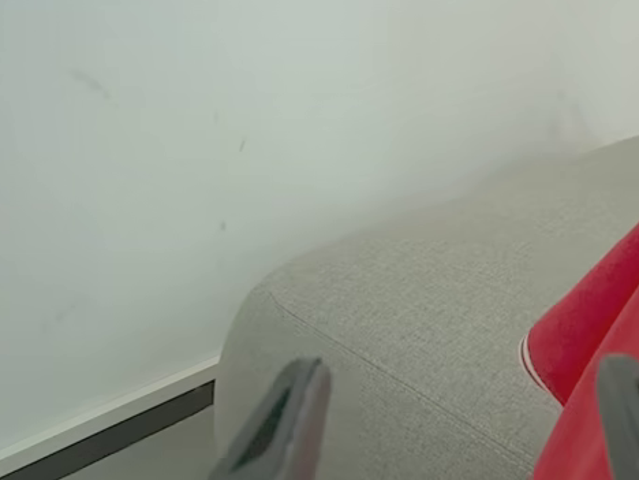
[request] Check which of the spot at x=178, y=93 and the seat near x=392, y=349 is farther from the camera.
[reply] The spot at x=178, y=93
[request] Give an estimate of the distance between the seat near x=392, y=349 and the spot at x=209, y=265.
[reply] Around 39.6 centimetres
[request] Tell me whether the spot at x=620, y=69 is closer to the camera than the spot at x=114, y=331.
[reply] No
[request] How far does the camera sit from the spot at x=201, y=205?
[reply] Around 80.7 centimetres
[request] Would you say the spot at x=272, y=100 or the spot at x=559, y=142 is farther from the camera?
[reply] The spot at x=559, y=142
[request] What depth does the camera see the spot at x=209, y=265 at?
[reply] Around 84.4 centimetres
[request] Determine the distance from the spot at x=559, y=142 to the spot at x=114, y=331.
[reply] Around 93.5 centimetres
